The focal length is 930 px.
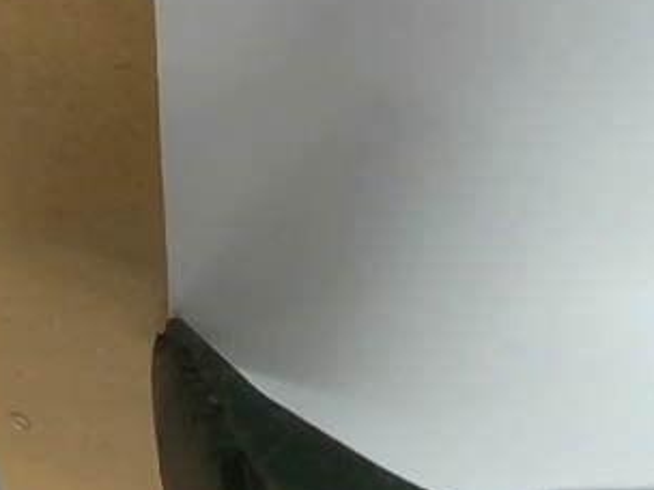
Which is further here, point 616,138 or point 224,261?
point 224,261

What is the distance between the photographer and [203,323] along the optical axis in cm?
14.4

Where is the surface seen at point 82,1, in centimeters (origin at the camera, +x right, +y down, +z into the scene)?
(-2.8, -2.9, 10.5)

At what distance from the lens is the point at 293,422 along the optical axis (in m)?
0.101

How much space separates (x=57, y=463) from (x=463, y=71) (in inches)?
5.15

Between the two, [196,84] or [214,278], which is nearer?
[196,84]

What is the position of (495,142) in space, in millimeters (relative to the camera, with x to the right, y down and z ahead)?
(17, -11, 106)

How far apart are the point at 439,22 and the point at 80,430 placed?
0.116m

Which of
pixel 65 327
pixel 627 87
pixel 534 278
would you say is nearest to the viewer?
pixel 627 87

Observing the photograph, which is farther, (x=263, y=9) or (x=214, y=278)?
(x=214, y=278)

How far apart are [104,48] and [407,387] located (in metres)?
0.066

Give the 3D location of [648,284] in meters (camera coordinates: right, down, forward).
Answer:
(0.034, 0.004, 0.115)

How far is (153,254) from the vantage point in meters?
0.135

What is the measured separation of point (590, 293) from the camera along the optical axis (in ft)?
0.386

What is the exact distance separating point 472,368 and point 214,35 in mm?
58

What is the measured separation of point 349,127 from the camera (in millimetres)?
109

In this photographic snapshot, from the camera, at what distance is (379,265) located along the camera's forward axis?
0.124 meters

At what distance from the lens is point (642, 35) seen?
9.3 cm

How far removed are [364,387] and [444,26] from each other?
6.4 cm

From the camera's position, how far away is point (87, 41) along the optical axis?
109mm

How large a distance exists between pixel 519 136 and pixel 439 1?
18 mm

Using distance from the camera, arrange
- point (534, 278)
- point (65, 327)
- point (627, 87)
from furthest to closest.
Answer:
point (65, 327)
point (534, 278)
point (627, 87)

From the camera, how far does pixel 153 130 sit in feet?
0.384
